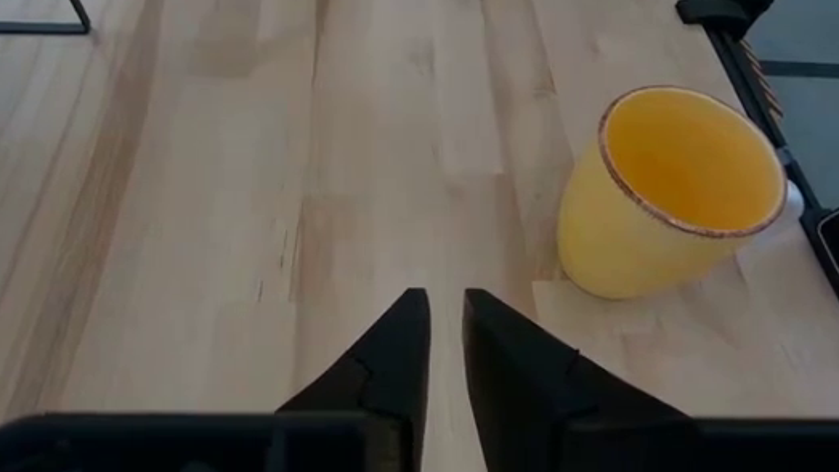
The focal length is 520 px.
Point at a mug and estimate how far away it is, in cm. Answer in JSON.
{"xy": [685, 190], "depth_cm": 28.7}
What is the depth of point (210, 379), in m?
0.273
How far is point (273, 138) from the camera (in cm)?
35.7
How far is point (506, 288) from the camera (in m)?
0.314
